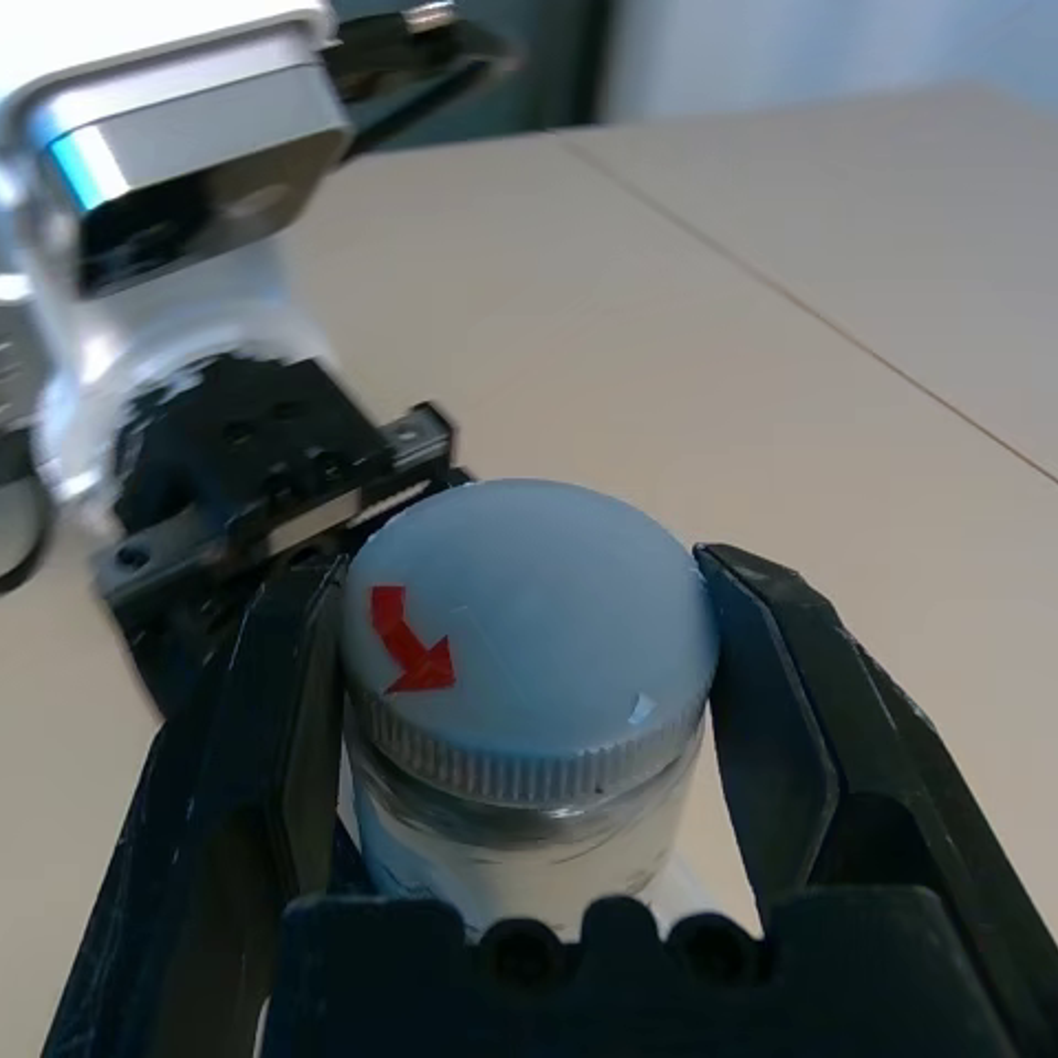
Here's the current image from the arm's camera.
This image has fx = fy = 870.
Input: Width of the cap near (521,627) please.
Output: Around 4.8cm across.
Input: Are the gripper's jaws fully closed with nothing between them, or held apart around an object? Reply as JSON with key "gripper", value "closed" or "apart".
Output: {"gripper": "apart"}
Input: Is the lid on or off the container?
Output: The lid is on the container.
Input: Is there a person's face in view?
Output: No, none is visible.
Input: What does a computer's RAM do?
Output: Temporarily stores data in use
